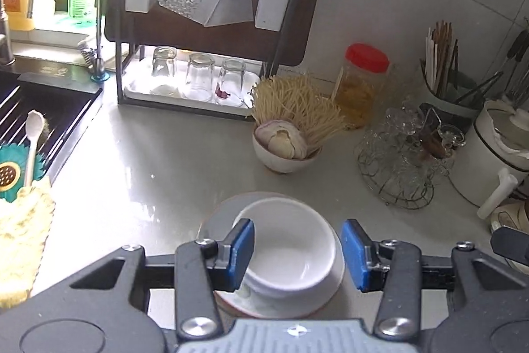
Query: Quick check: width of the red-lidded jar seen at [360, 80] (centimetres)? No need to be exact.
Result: 9 cm
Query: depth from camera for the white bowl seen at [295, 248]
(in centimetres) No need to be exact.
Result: 41 cm
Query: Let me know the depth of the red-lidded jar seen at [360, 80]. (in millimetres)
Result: 660 mm
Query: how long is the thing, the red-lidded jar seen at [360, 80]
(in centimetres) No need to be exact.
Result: 17 cm
